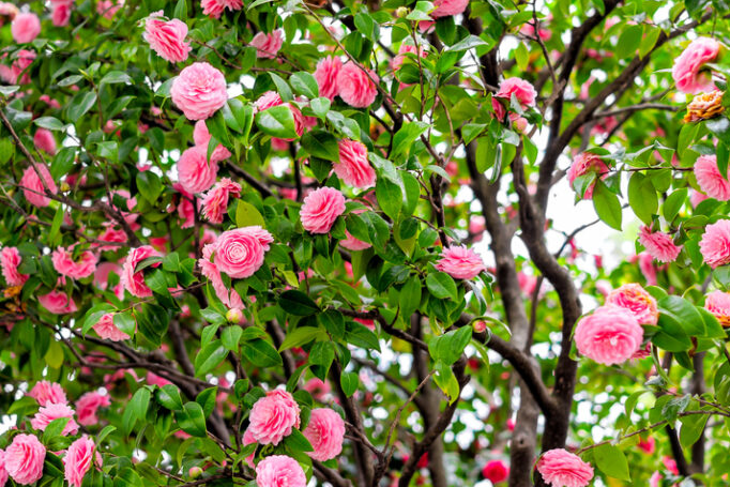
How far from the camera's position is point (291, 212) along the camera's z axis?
179 cm

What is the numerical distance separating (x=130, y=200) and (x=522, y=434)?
1.27 m

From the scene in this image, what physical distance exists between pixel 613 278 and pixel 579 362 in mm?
1207

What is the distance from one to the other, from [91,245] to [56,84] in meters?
0.39

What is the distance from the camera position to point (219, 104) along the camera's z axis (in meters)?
1.50

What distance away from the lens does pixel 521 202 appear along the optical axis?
2455 mm

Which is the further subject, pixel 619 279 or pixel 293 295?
pixel 619 279

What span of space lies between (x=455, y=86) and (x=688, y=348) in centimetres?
72

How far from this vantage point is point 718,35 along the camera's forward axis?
237 centimetres

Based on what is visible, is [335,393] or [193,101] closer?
[193,101]

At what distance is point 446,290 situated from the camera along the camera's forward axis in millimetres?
1607

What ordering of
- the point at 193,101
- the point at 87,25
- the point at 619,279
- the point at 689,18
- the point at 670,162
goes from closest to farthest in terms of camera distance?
1. the point at 193,101
2. the point at 670,162
3. the point at 689,18
4. the point at 87,25
5. the point at 619,279

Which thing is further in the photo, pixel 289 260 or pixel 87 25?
pixel 87 25

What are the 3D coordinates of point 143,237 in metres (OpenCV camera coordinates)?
(-0.62, -0.02, 2.56)

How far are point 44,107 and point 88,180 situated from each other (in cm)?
38

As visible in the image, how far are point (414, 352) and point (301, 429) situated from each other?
1.04 metres

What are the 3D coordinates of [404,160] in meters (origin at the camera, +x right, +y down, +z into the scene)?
(0.07, -0.15, 1.68)

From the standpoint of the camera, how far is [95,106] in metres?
2.05

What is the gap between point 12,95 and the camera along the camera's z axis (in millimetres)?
2326

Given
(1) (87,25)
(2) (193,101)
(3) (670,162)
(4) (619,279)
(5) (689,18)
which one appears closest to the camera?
(2) (193,101)

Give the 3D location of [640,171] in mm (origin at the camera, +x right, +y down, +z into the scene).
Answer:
(517, -135, 1745)

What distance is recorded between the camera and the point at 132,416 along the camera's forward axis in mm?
1546

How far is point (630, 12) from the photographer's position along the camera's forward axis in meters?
2.27
